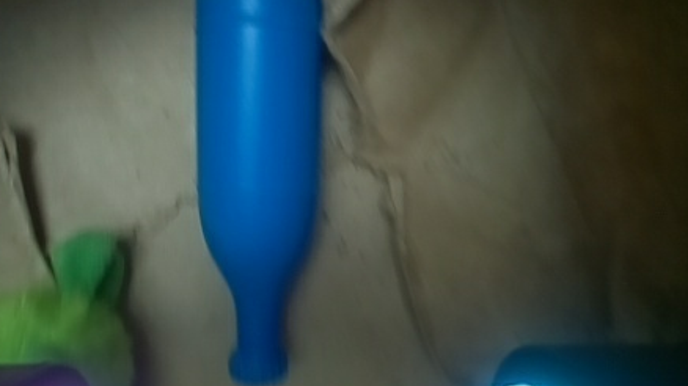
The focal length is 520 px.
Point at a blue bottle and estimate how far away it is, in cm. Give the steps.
Pixel: (259, 145)
Edges: (198, 175), (319, 175)
Size in the image = 319 - 198 = 121 px
Physical size: about 3.3 cm
Distance = focal length * physical size / size in the image = 520 * 3.3 / 121 = 14.2 cm
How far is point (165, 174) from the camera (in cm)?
15.8
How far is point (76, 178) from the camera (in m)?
0.16
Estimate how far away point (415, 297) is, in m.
0.16
